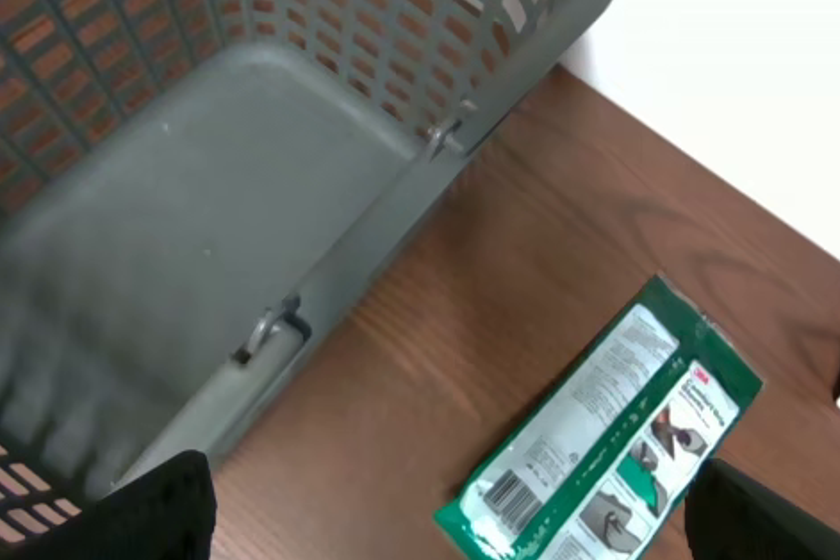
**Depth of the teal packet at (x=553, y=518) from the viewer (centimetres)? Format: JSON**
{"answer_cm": 42.5}

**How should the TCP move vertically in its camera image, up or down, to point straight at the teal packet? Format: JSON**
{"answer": "down"}

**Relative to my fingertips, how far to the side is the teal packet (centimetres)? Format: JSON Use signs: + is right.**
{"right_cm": 7.1}

